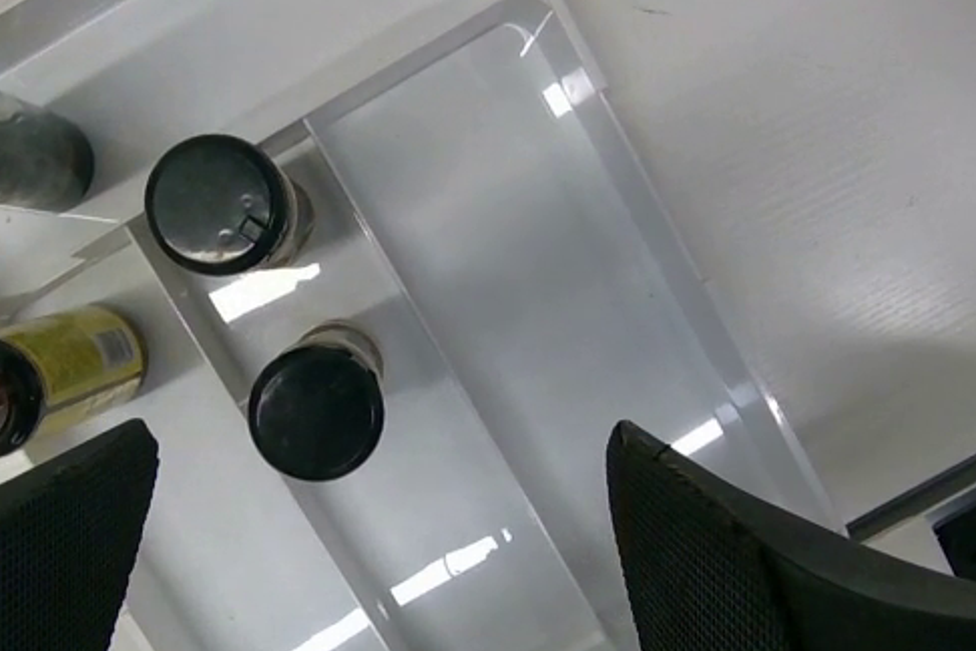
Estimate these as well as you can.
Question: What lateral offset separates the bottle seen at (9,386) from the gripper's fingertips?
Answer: 4.3 inches to the left

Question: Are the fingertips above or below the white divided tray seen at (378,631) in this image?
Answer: Above

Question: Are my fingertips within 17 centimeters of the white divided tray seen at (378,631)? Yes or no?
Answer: No

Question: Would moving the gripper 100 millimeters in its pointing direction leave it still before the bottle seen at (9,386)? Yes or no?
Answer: No

